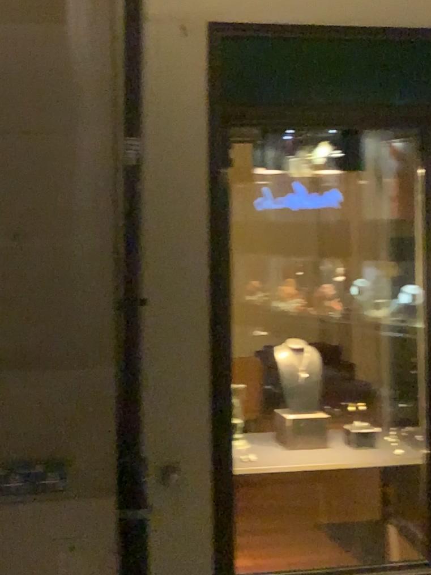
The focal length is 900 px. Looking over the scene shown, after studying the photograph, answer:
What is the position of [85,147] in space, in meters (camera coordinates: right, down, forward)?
(-0.52, -0.57, 3.60)

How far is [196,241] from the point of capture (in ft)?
12.7

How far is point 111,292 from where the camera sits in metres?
3.65

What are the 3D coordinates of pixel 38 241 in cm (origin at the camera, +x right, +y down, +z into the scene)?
(-70, -18, 355)

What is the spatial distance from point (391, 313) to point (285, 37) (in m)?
1.71

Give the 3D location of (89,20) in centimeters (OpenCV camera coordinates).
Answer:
(-51, -109, 360)

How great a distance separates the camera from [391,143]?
4206 millimetres

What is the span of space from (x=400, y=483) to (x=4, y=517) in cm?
204

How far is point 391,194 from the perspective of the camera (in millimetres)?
4877

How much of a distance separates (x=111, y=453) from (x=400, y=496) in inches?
67.2

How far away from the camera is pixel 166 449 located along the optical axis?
154 inches

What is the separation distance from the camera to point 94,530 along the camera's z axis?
12.0ft

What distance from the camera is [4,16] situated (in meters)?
3.49

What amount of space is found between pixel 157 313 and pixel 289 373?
0.97 meters

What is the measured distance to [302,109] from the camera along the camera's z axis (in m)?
4.00

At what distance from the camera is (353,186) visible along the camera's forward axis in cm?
488
